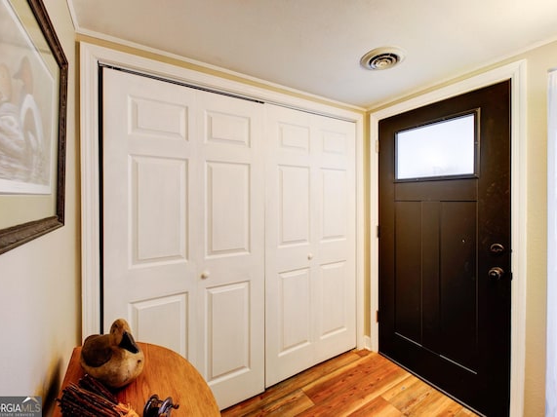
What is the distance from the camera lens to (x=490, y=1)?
1.05 metres

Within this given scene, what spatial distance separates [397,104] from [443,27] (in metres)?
0.84

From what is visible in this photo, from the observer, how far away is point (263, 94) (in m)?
1.81

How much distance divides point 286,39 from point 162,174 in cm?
100

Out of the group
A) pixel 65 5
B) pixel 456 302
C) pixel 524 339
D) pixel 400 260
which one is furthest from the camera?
pixel 400 260

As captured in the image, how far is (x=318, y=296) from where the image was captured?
2.12m

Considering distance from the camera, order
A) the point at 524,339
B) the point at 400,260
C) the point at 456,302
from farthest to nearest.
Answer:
the point at 400,260, the point at 456,302, the point at 524,339

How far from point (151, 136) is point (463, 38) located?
175 cm

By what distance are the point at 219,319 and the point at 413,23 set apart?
1.96 m

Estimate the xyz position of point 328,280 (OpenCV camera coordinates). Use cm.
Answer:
(43, 61, 216)

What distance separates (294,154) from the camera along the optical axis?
1959mm

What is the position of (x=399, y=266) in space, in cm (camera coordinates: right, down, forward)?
(99, 47, 205)

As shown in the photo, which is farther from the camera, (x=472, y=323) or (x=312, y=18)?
(x=472, y=323)

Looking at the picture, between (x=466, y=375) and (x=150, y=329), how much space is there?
1994mm

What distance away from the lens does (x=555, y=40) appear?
126 centimetres

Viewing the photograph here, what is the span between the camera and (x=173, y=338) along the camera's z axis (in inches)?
60.9

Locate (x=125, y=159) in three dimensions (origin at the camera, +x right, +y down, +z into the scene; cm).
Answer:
(-81, -26, 142)

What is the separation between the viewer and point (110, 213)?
1.40 m

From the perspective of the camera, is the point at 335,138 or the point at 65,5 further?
the point at 335,138

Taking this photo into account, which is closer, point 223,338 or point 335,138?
point 223,338

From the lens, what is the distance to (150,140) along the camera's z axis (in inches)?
58.2

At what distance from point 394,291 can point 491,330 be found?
68 centimetres

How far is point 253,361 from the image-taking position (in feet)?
5.92
